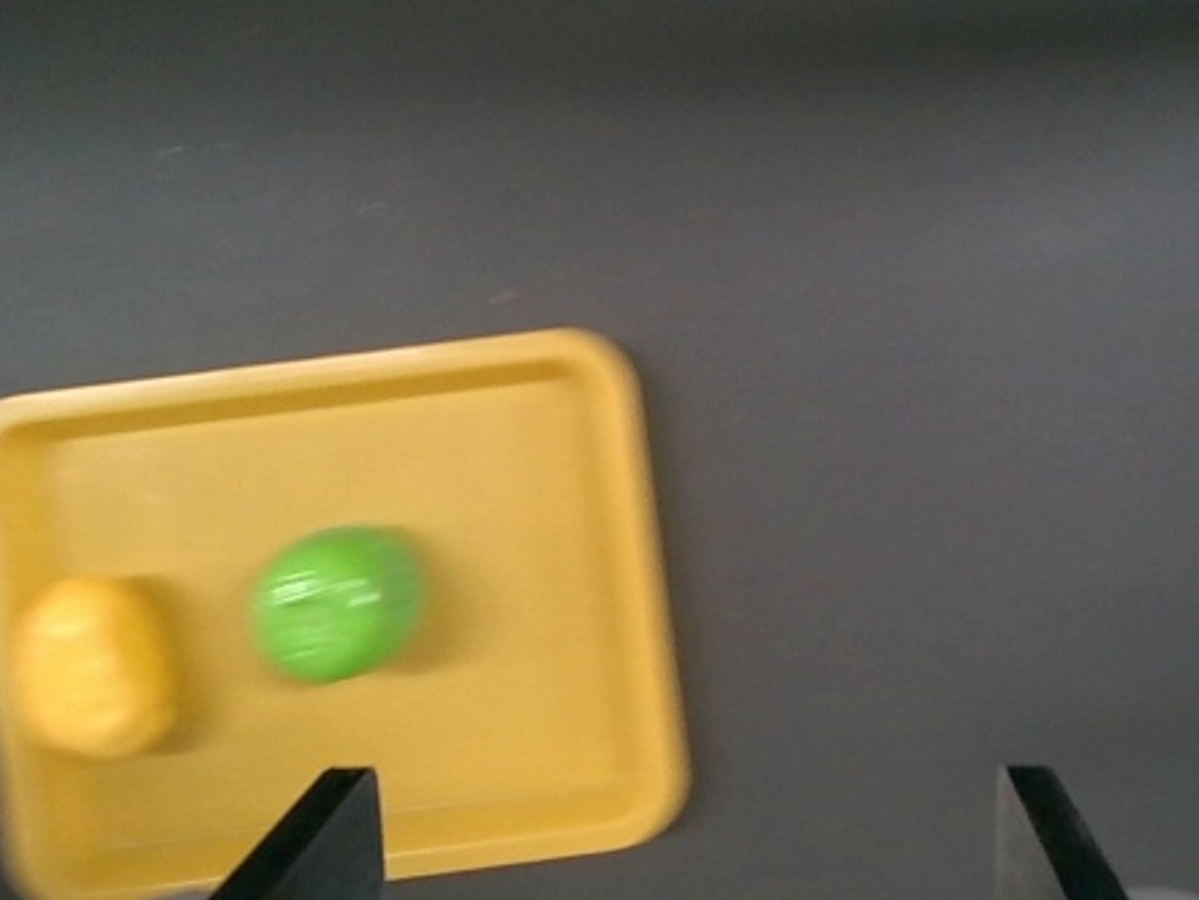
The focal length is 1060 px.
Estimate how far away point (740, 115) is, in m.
0.543
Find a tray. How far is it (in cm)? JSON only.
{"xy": [653, 596], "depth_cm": 54.1}
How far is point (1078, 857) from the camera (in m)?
0.121
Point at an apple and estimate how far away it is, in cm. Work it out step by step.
Pixel: (335, 602)
Edge pixels: (253, 625), (425, 582)
Apparent span = sqrt((425 - 253)**2 + (625 - 582)**2) = 177 px
Actual span ~ 8.1 cm
Distance = focal length * actual span / apparent span = 1060 * 8.1 / 177 = 48.5 cm
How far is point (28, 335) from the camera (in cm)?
52.8
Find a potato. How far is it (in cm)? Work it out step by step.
Pixel: (91, 662)
Edge pixels: (93, 577), (93, 759)
Apparent span = 759 - 577 = 182 px
Actual span ~ 8.5 cm
Distance = focal length * actual span / apparent span = 1060 * 8.5 / 182 = 49.5 cm
